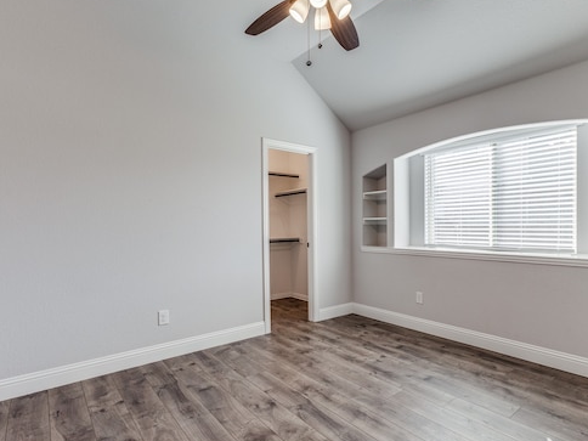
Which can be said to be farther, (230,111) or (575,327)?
(230,111)

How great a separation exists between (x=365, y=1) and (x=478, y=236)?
8.40 ft

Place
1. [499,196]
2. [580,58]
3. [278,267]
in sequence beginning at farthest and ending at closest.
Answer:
[278,267], [499,196], [580,58]

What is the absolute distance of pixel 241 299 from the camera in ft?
12.4

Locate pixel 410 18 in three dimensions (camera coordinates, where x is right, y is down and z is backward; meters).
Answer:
(0.98, -1.68, -2.87)

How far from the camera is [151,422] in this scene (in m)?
2.25

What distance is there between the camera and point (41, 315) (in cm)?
282

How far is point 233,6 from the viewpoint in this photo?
3132mm

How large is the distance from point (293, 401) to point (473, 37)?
3.16 m

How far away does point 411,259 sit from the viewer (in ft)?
12.9

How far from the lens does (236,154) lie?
3759 millimetres

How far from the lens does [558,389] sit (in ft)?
7.64

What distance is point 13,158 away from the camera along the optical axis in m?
2.75

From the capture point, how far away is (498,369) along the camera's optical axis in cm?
270

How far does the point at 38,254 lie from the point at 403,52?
3490mm

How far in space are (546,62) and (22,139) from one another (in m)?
4.10

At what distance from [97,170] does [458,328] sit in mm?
3654

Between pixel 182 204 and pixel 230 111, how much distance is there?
1.10 meters

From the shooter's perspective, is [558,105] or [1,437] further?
[558,105]

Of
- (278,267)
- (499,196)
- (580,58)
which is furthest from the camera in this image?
(278,267)

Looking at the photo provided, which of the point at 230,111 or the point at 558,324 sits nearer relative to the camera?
the point at 558,324

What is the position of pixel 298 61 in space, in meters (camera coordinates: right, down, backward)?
(0.07, -1.80, -4.01)

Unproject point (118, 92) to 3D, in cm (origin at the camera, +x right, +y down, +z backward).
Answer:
(-146, -107, -314)
